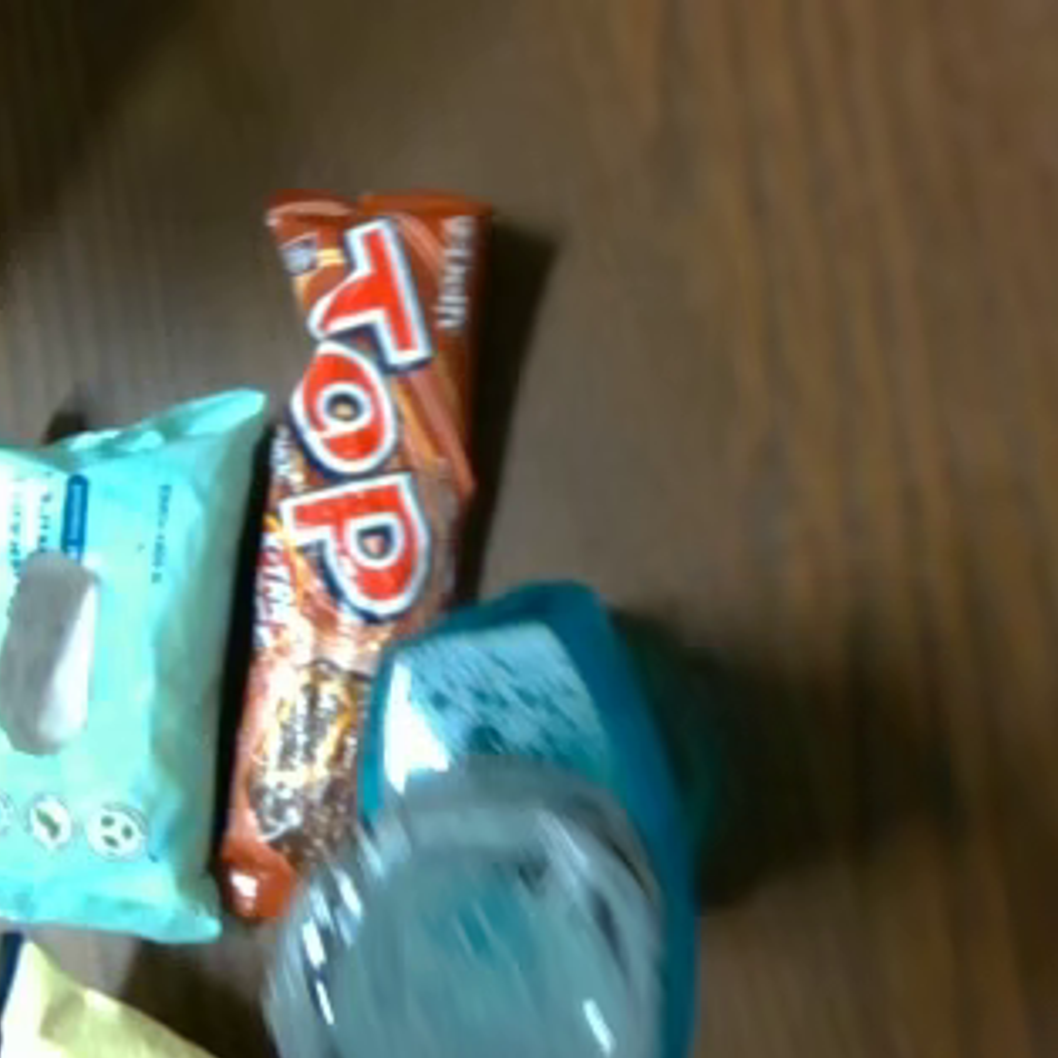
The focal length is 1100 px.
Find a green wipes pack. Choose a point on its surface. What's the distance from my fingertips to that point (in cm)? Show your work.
Where the fingertips would meet: pixel (506, 1003), depth ≈ 9.5 cm
Green wipes pack: pixel (82, 534), depth ≈ 23.4 cm
Ahead = object depth - fingertip depth = 23.4 - 9.5 = 13.9 cm
Right of the fingertips ≈ -9.1 cm
Down from the fingertips ≈ -4.9 cm
Total distance = √(ahead² + right² + down²) = √(13.9² + (-9.1)² + (-4.9)²) = 17.3 cm
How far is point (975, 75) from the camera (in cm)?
25.3
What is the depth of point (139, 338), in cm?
27.4
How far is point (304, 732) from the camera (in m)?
0.24
